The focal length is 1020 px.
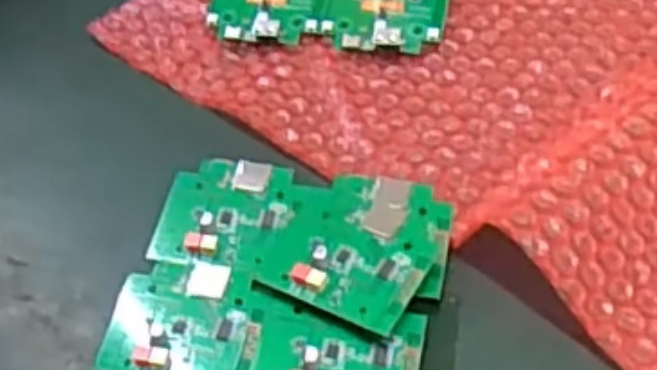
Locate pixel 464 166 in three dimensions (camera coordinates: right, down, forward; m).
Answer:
(0.057, -0.008, 0.432)

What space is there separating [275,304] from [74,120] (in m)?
0.162

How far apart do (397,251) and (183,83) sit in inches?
6.01

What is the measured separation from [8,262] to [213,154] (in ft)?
0.322

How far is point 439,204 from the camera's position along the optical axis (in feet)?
1.357

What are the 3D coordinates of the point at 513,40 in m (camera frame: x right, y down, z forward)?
(0.086, -0.068, 0.482)

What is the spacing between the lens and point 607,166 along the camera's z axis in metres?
0.395

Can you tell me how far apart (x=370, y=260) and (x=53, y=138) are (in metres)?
0.178

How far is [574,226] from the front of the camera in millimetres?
378

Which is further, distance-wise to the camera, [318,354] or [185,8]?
[185,8]

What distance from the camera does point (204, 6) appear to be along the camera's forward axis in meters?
0.510

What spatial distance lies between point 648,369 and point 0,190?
27.4 cm

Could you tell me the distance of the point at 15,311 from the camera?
40.3cm

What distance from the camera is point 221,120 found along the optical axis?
463 millimetres

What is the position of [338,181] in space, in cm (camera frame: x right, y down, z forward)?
(0.4, -0.2, 42.1)

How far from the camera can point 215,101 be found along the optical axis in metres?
0.470

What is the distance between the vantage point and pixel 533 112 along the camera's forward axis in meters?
0.449

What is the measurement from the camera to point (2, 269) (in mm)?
416

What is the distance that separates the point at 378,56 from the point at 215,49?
0.079 metres
